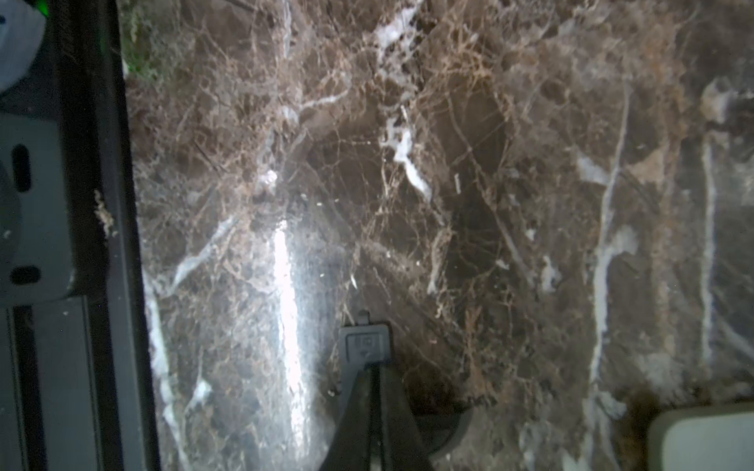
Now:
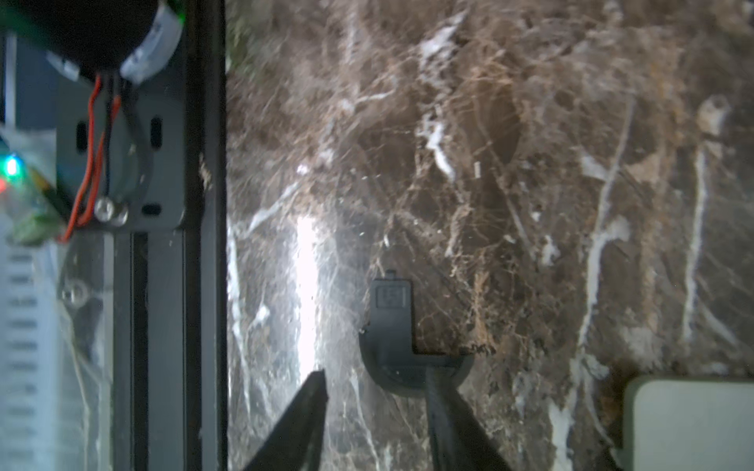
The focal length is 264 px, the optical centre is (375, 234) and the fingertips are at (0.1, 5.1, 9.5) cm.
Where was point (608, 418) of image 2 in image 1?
[629, 463]
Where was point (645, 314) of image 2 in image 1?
[661, 337]
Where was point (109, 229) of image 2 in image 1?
out of view
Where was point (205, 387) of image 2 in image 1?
out of view
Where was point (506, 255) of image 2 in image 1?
[499, 285]
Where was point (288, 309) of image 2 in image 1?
[236, 381]
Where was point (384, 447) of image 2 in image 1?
out of view
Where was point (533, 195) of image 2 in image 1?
[526, 209]
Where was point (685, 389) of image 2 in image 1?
[715, 426]
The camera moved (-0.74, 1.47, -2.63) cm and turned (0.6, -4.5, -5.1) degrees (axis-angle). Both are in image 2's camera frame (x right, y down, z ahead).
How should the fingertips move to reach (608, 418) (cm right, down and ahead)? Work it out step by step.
Match in image 1: (629, 463)
Lens distortion: small
With the camera's turn undone = (629, 463) rotated by (-0.6, 4.5, 5.1) degrees = (651, 512)
Disparity in y = 512 - 418 = 94 px
Pixels from centre = 512 - 234 = 278 px
Depth = (focal length * move down - pixels from centre * move ahead) / disparity = (264 * 1.47 - 278 * (-2.63)) / 94 = (388.08 - (-731.14)) / 94 = 1119.22 / 94 = 11.9 cm
Right of the camera ≈ 10.5 cm
Down from the camera ≈ 7.8 cm
Offset = (right, down, depth) - fingertips = (10.5, 7.8, 11.9) - (0.1, 5.1, 9.5) = (10.4, 2.7, 2.4) cm
If I closed now, would that point be between the fingertips? no
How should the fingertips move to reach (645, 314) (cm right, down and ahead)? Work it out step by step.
Match in image 1: (661, 337)
Lens distortion: small
With the camera's turn undone = (661, 337) rotated by (-0.6, 4.5, 5.1) degrees = (700, 379)
Disparity in y = 379 - 314 = 65 px
Pixels from centre = 379 - 234 = 145 px
Depth = (focal length * move down - pixels from centre * move ahead) / disparity = (264 * 1.47 - 145 * (-2.63)) / 65 = (388.08 - (-381.35)) / 65 = 769.43 / 65 = 11.8 cm
Right of the camera ≈ 12.1 cm
Down from the camera ≈ 3.4 cm
Offset = (right, down, depth) - fingertips = (12.1, 3.4, 11.8) - (0.1, 5.1, 9.5) = (12.0, -1.7, 2.3) cm
If I closed now, would that point be between the fingertips? no
